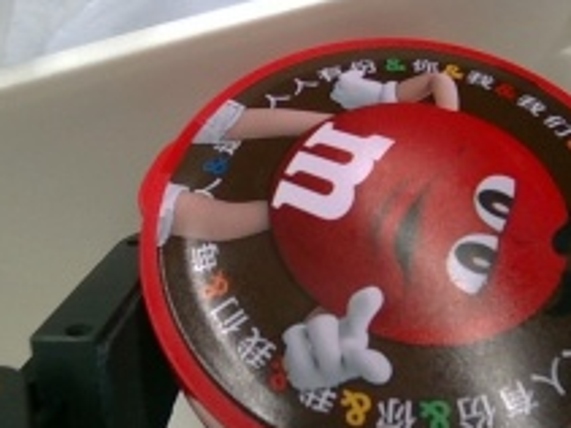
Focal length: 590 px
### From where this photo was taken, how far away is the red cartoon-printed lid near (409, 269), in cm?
5.8 cm or so.

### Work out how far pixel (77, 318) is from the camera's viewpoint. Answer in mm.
I'd say 68 mm.

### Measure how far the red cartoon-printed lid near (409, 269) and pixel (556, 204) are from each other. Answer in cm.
My estimate is 1.9 cm.

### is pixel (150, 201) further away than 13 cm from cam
no

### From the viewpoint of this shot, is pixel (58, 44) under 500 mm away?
yes

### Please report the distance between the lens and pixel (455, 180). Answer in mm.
It's roughly 62 mm from the lens.

